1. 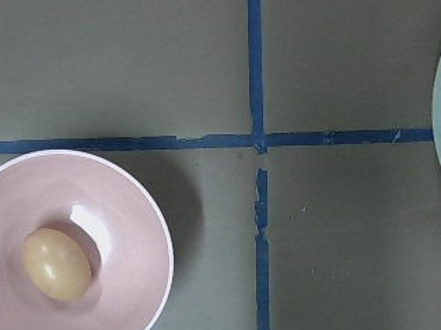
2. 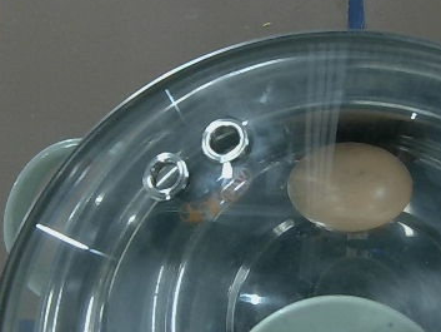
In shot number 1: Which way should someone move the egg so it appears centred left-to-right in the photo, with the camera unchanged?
right
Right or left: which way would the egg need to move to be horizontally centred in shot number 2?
left
